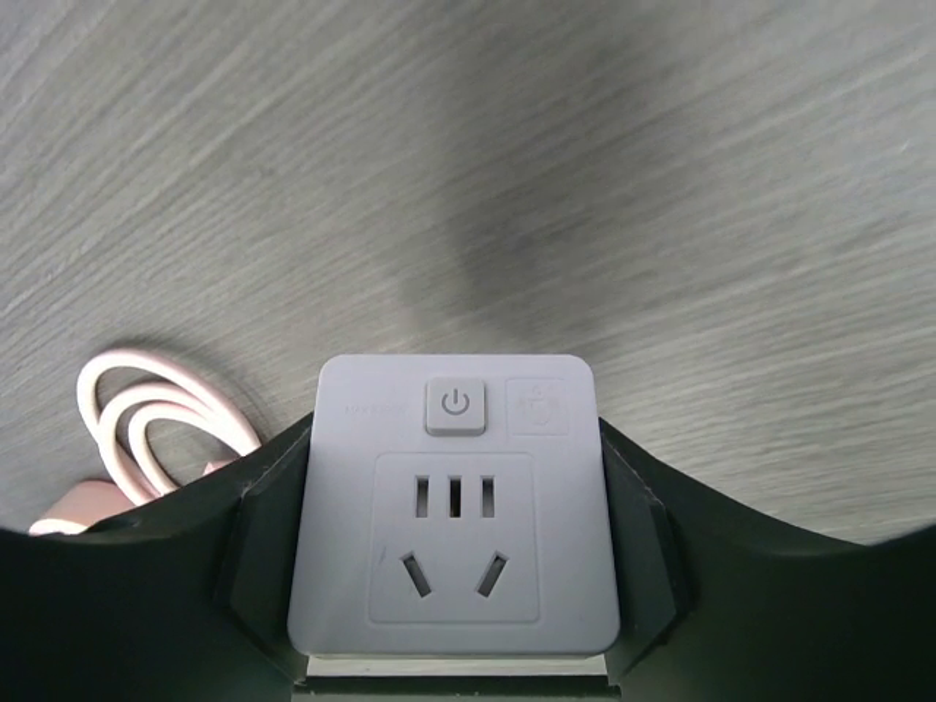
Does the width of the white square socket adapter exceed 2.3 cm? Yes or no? yes
